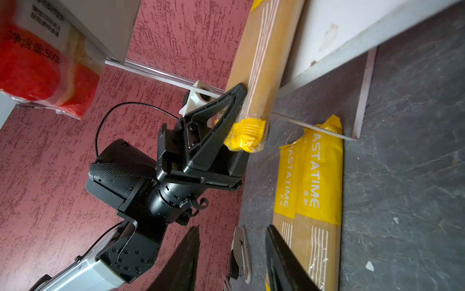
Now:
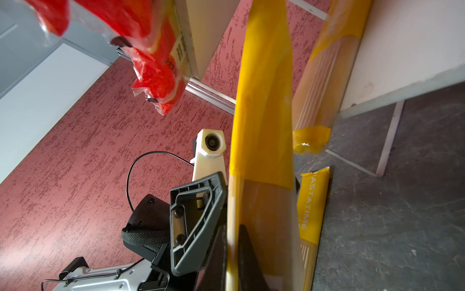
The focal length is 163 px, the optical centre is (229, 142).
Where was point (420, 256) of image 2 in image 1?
[403, 224]
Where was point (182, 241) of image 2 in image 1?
moved
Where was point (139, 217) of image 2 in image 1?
moved
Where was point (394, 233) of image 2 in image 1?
[374, 200]
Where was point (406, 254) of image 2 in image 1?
[388, 222]
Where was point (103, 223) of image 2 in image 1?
[81, 239]
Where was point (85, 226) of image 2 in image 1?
[62, 247]
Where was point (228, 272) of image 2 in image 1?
moved
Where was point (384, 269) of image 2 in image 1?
[366, 241]
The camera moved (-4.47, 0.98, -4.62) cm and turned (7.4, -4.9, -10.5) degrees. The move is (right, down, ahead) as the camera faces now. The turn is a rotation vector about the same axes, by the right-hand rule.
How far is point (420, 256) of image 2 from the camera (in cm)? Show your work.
Same point in image 1: (403, 224)
Lens distortion: small, but non-square pixels can throw off triangulation
Depth by eye ~ 18.5 cm
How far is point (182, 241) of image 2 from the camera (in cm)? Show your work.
Same point in image 1: it moved, so can't triangulate
Depth by eye ~ 13.2 cm
